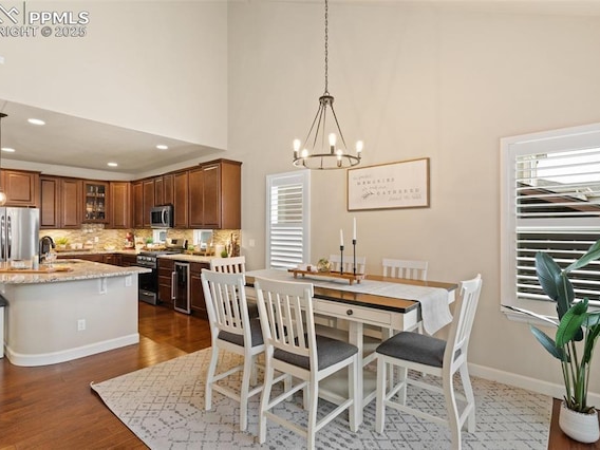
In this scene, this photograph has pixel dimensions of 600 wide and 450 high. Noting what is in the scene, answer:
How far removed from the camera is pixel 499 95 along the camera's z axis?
307 centimetres

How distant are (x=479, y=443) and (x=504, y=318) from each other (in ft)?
4.05

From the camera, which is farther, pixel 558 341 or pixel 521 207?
pixel 521 207

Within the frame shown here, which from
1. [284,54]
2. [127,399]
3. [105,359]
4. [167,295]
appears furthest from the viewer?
[167,295]

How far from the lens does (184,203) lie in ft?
19.8

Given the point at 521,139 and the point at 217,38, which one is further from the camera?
the point at 217,38

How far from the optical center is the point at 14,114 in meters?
3.83

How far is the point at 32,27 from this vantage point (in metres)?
3.54

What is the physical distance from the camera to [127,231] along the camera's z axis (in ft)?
26.6

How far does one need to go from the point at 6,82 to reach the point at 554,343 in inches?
212

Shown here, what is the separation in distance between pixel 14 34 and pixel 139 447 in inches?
163

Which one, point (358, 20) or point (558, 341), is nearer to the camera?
point (558, 341)

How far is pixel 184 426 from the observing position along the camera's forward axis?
2.39 metres

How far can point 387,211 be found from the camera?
3788 mm

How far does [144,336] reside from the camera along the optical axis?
4362mm

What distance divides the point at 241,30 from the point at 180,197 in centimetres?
302

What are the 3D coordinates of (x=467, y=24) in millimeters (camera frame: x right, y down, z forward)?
(1595, -1911, 3218)

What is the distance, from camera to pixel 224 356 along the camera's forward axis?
368 cm

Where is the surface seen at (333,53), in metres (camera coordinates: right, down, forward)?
(0.41, -2.15, 4.19)

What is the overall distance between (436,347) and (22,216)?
6.98 metres

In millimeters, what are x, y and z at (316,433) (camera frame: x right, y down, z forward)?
(112, 1443, 2317)

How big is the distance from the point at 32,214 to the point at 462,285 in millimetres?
7143

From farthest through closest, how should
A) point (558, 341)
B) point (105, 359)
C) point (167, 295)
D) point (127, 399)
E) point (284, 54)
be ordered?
1. point (167, 295)
2. point (284, 54)
3. point (105, 359)
4. point (127, 399)
5. point (558, 341)
